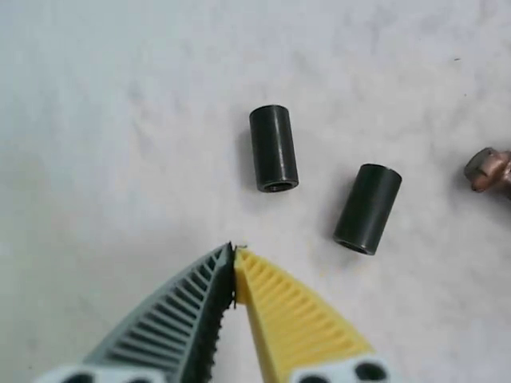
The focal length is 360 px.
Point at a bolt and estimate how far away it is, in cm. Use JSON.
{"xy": [487, 168], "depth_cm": 15.2}
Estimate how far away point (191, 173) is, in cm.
17.2
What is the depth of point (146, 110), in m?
0.18
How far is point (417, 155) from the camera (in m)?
0.16
